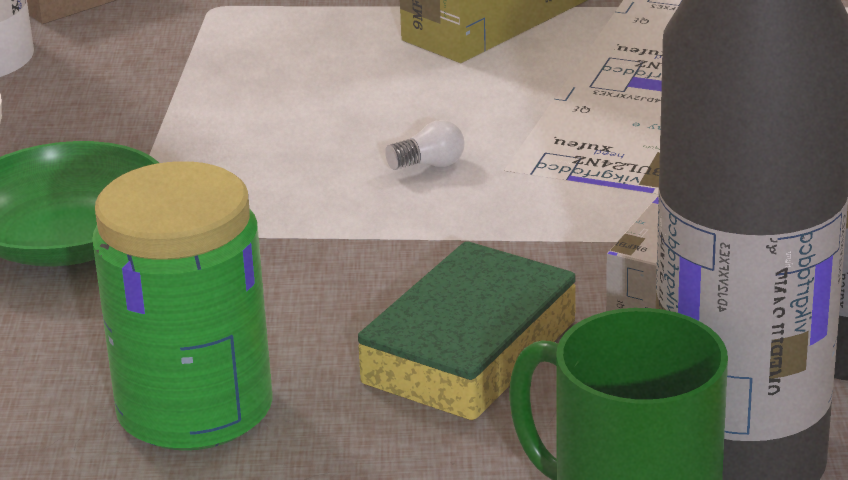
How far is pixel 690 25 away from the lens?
0.93 meters

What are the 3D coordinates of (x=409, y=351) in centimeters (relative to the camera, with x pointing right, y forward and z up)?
(-0.8, 109.6, -5.8)

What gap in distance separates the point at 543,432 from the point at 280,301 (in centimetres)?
19.7

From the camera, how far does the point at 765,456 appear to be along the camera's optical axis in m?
1.01

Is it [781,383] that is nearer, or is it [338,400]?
[781,383]

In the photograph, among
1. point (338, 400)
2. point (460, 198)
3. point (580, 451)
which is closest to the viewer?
point (580, 451)

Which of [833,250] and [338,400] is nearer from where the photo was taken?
[833,250]

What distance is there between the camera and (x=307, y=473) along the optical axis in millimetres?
1062

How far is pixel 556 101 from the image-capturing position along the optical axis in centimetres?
140.3

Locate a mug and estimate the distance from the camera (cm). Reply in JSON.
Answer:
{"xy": [627, 426], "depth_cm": 91.6}

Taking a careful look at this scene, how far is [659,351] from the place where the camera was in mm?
980

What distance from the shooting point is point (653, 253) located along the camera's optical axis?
1.10m

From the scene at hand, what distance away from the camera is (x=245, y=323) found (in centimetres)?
105.6

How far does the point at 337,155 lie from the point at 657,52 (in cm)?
25.7

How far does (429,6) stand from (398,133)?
0.13 meters

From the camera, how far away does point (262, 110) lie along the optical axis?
55.41 inches

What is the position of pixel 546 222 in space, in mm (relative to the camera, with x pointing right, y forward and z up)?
(74, 1268, 11)

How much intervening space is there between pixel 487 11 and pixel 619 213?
24.5 centimetres

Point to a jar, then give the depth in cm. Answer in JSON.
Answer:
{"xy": [183, 304], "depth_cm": 103.0}
